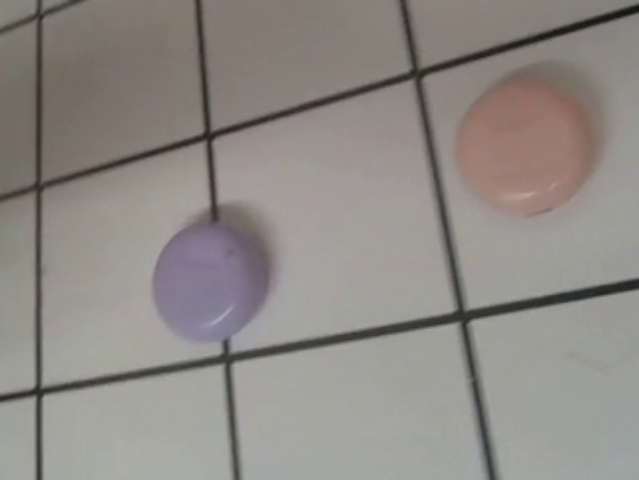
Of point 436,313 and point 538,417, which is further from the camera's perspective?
point 436,313

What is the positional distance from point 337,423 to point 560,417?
82mm

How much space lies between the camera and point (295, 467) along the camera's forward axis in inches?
12.22

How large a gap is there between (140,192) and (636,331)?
21.9 cm

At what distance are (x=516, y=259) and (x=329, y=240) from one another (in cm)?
7.5

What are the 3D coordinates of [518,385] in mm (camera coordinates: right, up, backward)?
(70, -50, -284)

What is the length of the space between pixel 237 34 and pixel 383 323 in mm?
152

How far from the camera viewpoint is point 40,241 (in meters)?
0.38

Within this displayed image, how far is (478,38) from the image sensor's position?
31.3 centimetres

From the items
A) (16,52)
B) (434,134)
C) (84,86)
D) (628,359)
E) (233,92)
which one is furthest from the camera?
(16,52)

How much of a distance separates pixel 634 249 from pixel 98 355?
0.23 metres

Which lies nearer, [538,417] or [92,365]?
[538,417]

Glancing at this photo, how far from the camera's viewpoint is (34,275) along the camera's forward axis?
1.249ft

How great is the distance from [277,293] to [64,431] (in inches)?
4.65

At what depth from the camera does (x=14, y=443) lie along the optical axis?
0.36 m

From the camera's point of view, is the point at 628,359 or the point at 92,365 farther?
the point at 92,365

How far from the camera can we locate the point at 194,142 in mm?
359

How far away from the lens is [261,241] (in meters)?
0.34

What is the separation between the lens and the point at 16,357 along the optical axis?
375 millimetres

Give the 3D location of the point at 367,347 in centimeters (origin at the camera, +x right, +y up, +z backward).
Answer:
(1.8, -4.1, -30.8)

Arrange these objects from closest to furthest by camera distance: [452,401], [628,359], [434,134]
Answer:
[628,359] < [452,401] < [434,134]

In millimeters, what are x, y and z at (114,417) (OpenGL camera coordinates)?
(-89, -76, -347)

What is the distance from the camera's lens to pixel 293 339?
320mm
